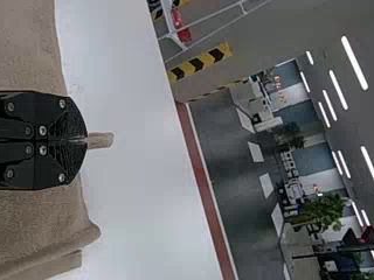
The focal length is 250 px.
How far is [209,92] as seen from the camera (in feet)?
9.596

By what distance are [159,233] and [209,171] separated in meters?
2.970

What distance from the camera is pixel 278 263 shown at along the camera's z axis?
5139mm

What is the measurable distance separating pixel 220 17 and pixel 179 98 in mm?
978

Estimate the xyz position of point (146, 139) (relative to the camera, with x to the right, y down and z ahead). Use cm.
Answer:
(-6.9, -0.1, 42.4)

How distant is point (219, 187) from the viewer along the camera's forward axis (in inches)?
136.38

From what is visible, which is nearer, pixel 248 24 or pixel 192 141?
pixel 248 24

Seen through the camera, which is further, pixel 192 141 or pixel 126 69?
pixel 192 141

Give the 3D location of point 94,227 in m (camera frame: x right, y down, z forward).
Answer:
(-0.100, 0.094, 0.265)

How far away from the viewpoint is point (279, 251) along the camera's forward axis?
5.631 m

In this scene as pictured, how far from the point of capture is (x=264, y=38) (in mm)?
2076

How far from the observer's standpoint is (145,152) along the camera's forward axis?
16.14 inches

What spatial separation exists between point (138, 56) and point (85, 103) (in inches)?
8.45

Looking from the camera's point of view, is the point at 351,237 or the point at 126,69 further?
the point at 351,237

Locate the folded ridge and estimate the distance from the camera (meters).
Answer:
[78,239], 0.244 meters

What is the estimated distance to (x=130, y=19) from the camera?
513mm

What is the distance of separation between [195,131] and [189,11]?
60.62 inches

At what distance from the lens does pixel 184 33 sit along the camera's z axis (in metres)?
2.119
